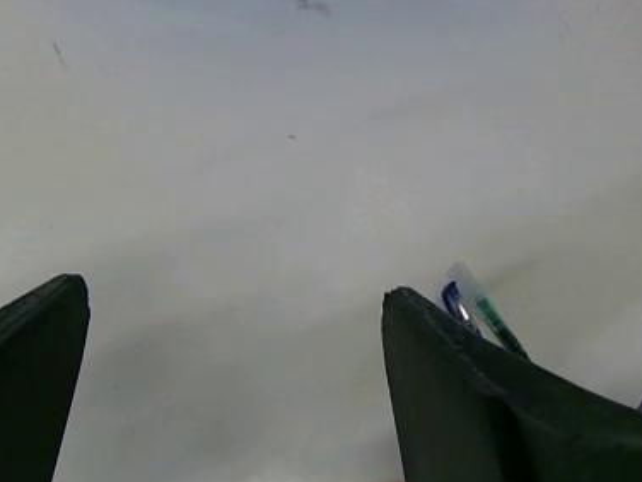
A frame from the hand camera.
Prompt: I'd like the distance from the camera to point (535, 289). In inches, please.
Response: 20.1 inches

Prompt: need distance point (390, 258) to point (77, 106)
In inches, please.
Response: 8.5 inches

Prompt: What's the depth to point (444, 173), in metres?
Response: 0.480 metres

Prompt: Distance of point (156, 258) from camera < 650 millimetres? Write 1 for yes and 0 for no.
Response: 1

